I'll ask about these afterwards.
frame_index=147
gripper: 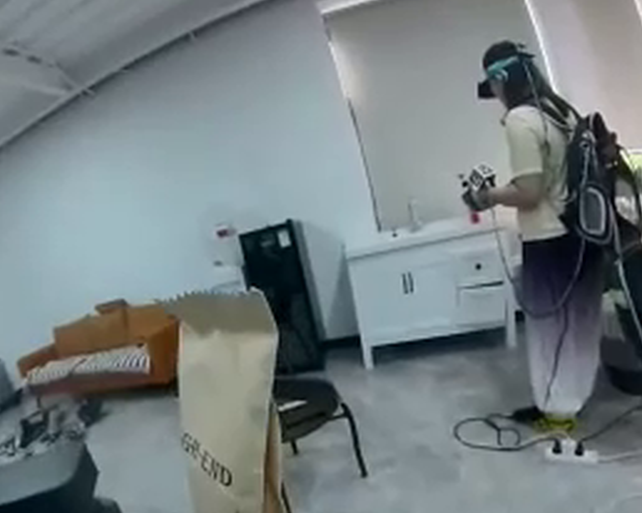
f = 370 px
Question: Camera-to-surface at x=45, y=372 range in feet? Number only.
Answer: 8.7

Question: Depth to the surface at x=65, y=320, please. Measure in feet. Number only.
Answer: 10.2

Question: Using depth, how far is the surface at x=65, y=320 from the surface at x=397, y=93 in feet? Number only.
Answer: 11.6

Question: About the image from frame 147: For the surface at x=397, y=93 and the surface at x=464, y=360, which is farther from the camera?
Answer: surface at x=397, y=93

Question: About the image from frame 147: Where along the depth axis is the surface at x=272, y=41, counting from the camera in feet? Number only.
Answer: 9.0

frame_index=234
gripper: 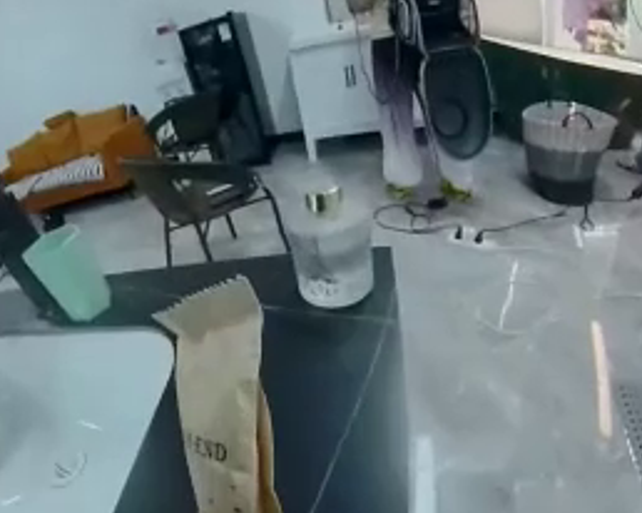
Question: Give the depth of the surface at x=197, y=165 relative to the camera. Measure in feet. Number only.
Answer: 4.1

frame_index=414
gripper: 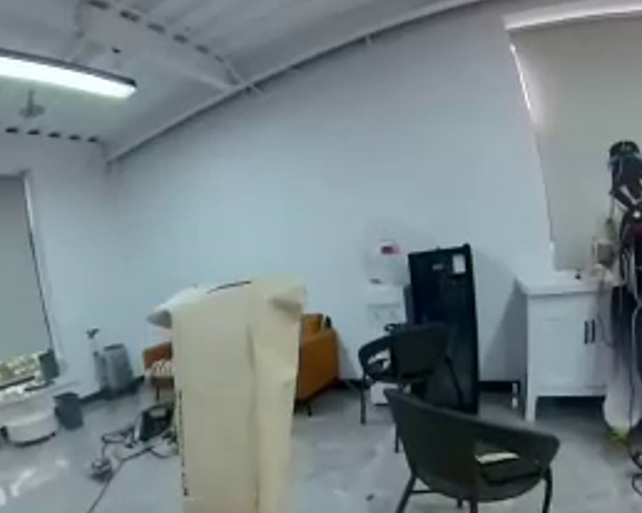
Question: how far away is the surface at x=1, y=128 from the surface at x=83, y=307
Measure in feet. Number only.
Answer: 6.5

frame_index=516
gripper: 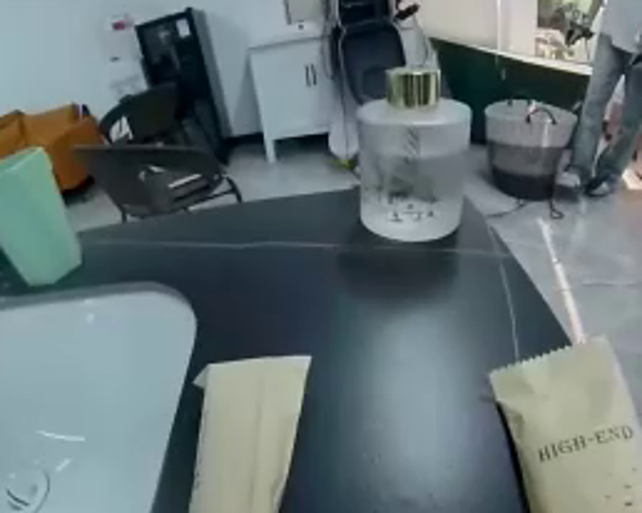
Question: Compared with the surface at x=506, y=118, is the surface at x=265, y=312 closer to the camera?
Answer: yep

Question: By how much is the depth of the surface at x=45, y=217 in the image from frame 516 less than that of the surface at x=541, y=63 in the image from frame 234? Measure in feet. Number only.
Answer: 6.0

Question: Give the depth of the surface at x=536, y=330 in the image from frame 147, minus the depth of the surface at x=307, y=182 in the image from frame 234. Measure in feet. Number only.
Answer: -3.0

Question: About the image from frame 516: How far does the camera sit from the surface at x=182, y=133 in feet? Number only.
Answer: 8.0

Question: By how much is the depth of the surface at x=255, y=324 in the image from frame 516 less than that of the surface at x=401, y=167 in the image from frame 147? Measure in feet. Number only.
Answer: 8.7

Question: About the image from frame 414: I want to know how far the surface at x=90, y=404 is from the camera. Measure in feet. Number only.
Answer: 10.1

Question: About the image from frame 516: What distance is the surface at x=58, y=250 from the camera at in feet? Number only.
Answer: 0.8

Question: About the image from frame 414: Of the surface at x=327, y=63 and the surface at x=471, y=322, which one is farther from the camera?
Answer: surface at x=327, y=63

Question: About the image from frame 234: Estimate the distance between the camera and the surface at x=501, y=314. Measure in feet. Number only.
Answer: 4.3

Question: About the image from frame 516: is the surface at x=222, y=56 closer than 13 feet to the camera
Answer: yep

